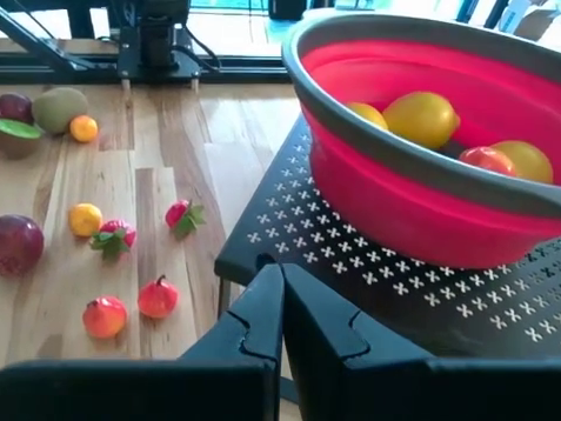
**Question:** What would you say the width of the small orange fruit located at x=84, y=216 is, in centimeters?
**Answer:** about 3.0 cm

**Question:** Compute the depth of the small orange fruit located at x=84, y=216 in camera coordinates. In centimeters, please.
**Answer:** about 35.7 cm

